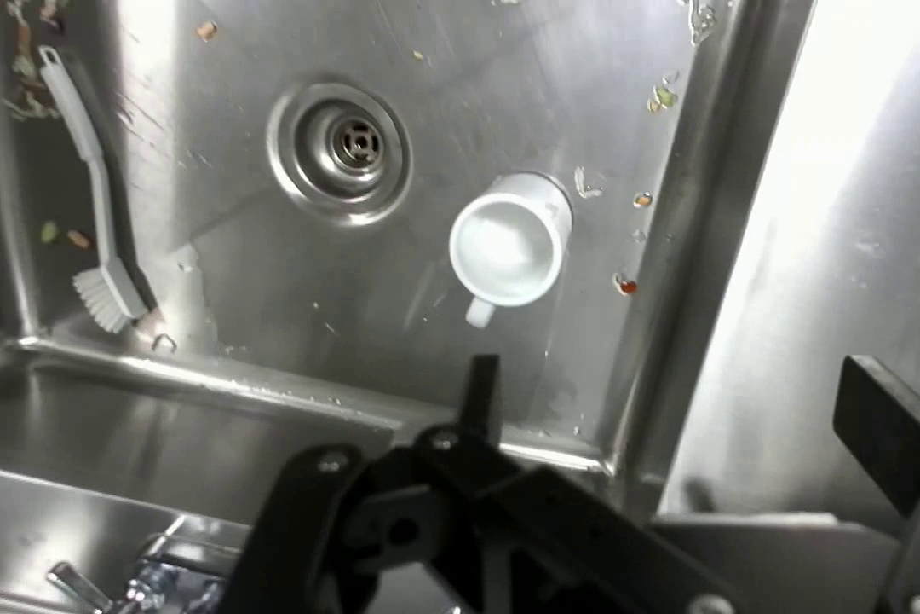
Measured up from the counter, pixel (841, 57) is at 0.0 cm.
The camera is 37.0 cm above the counter.
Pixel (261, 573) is 31.1 cm above the counter.
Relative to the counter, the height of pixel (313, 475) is 28.9 cm.
